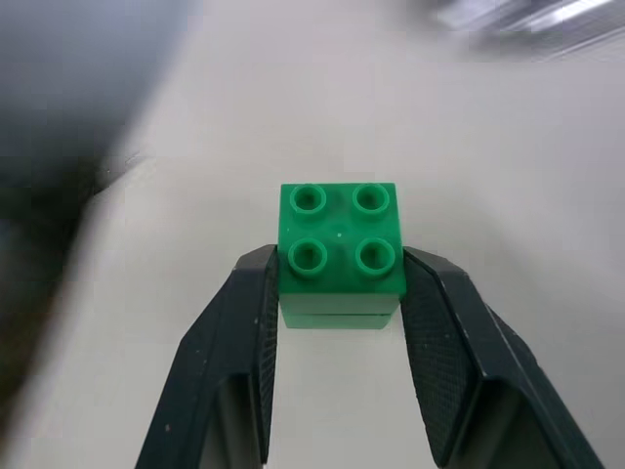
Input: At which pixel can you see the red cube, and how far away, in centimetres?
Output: Not found
